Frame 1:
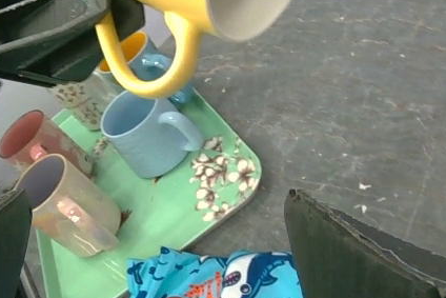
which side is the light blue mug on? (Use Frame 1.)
left
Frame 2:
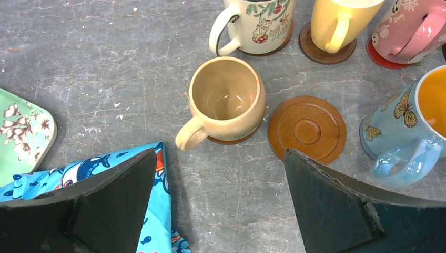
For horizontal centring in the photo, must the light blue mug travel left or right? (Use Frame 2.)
left
